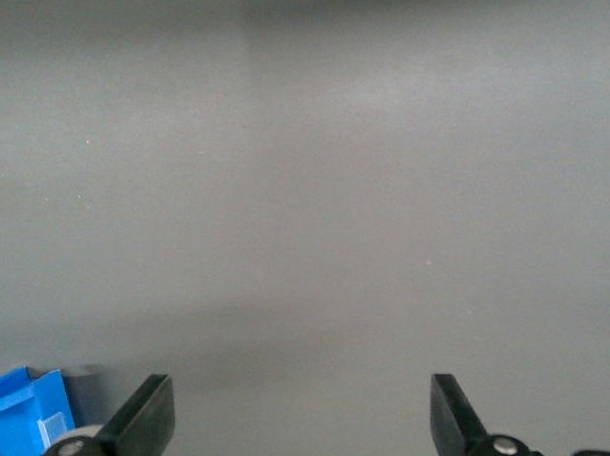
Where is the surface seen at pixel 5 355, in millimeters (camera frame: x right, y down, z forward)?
(-407, 174, 606)

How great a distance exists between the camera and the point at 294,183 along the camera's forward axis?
0.554 meters

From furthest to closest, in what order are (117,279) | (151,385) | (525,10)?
(117,279)
(525,10)
(151,385)

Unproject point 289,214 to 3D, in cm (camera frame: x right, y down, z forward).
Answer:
(-2.0, -1.7, 56.1)

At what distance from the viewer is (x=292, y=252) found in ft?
1.864

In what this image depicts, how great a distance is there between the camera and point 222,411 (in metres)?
0.607

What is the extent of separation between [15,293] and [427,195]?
0.555 meters

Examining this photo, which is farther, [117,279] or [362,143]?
[117,279]

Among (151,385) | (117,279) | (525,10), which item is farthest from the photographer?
(117,279)

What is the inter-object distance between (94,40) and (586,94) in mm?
601

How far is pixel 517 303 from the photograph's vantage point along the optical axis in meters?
0.566

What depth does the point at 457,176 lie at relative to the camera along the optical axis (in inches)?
21.44

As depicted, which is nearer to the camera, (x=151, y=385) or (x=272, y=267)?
(x=151, y=385)

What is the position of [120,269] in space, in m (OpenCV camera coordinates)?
(-0.240, 0.054, 0.581)

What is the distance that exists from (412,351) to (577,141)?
0.339 meters

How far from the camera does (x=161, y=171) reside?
0.559m

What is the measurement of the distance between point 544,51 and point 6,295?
0.753 metres

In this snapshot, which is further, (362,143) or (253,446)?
(253,446)

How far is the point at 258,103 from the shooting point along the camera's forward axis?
0.542m

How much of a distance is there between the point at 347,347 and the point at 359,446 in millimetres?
149

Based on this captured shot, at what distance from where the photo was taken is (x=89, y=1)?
53.3 cm

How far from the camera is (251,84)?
539 mm

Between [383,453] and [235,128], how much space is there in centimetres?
48.5
